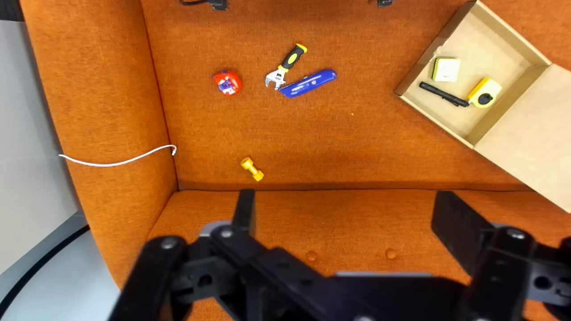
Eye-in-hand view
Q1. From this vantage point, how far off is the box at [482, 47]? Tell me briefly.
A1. The box at [482, 47] sits about 774 millimeters away.

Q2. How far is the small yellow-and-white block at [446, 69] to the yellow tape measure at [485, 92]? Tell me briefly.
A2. Approximately 112 millimeters.

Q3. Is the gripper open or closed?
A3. It is open.

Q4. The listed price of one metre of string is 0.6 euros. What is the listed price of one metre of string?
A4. 0.6 euros

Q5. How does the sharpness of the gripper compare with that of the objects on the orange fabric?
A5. The gripper appears blurry, whereas the objects on the fabric are in clearer focus.

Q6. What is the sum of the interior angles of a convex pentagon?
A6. The interior angles of a convex pentagon sum to 540 degrees.

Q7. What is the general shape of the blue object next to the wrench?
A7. Long and narrow

